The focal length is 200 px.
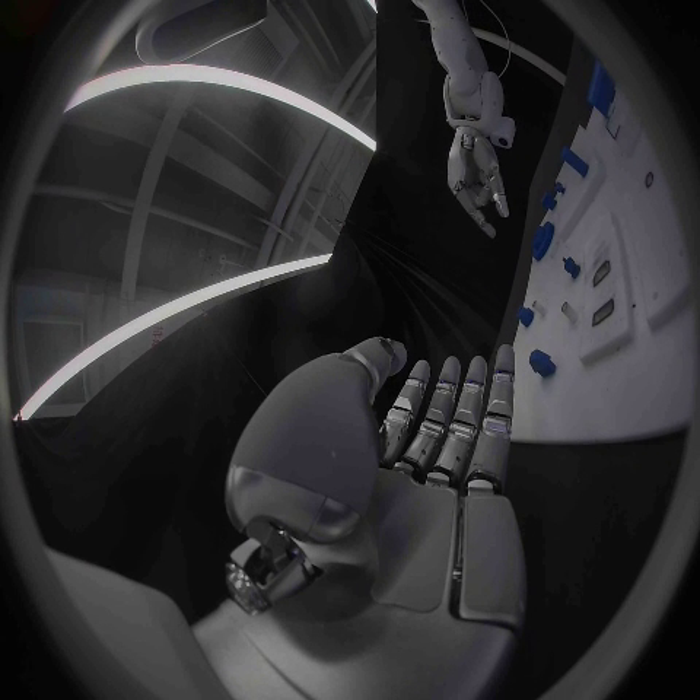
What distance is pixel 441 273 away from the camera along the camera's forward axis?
1289mm

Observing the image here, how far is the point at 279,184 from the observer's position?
204.1 centimetres

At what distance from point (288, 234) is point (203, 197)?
1242mm

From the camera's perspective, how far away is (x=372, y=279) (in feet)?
4.631

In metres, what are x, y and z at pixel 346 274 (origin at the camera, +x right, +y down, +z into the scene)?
(-0.055, -0.470, 1.473)

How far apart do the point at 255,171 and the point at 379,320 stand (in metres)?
1.965

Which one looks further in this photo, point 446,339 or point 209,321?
point 446,339

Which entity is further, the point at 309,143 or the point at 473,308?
the point at 309,143

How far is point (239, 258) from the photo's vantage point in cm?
220.0

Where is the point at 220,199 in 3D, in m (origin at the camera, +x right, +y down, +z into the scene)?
(-1.403, -1.299, 1.602)

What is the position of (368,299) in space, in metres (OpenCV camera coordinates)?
(0.102, -0.294, 1.377)

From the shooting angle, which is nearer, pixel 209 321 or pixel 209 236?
pixel 209 321

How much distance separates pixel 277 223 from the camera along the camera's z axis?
233.3 centimetres

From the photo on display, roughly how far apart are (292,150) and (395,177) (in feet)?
4.873

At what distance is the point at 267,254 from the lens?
96.31 inches

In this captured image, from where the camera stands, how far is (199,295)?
122.0cm

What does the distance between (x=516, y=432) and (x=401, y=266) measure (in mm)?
1377

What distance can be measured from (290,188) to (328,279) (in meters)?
1.566

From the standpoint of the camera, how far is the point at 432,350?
3.963 feet

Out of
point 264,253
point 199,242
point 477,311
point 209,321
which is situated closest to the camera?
point 209,321

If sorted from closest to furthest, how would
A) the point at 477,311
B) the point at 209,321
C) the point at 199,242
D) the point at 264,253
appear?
the point at 209,321, the point at 477,311, the point at 199,242, the point at 264,253

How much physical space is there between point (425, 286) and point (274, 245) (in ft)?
6.941

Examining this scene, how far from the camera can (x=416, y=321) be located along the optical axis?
126.9 cm
